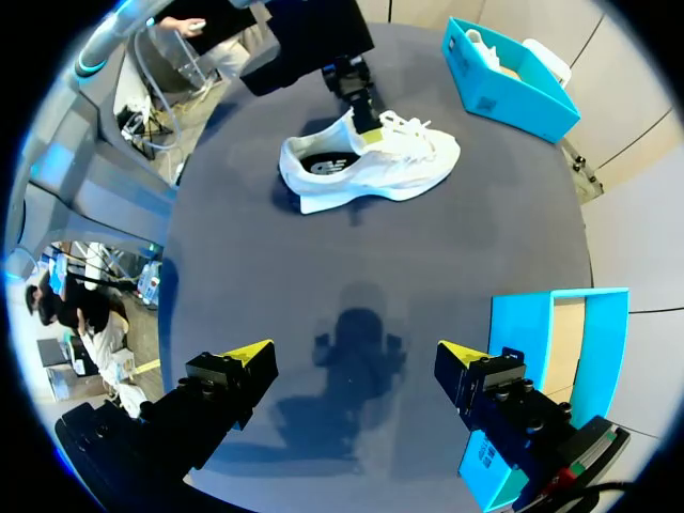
camera depth of the blue shoebox at pixel 523,331	11 inches
the spot at 306,87 depth from viewpoint	16 inches
the shoe at pixel 374,172 camera distance	11 inches
depth to the spot at 455,308	13 inches
the spot at 329,364-the spot at 235,372 closer to camera	the spot at 235,372
depth to the spot at 203,100	55 inches
the blue shoebox at pixel 523,331 to the shoe at pixel 374,172 dist	14 inches
the spot at 293,204 ↔ the spot at 235,372 distance	13 inches
